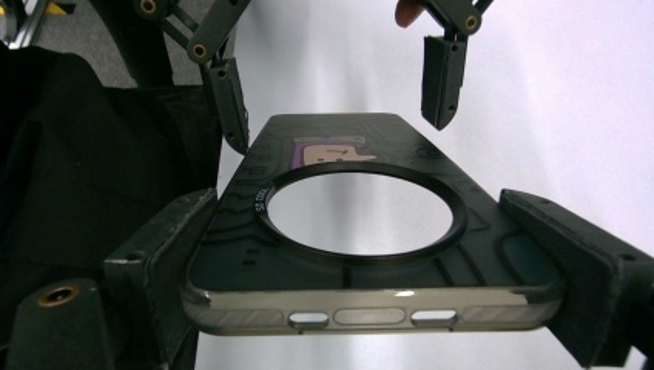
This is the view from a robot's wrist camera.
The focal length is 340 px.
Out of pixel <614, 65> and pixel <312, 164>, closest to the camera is pixel <312, 164>.
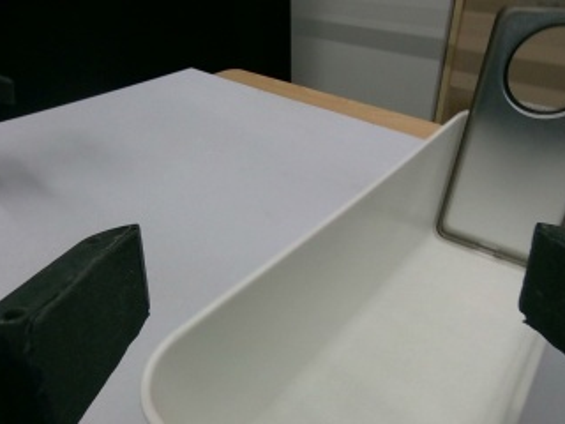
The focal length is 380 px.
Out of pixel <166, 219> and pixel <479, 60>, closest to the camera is pixel <166, 219>.
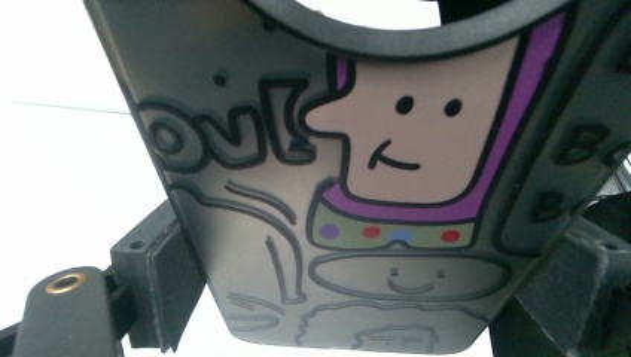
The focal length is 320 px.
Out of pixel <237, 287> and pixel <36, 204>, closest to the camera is pixel <237, 287>.
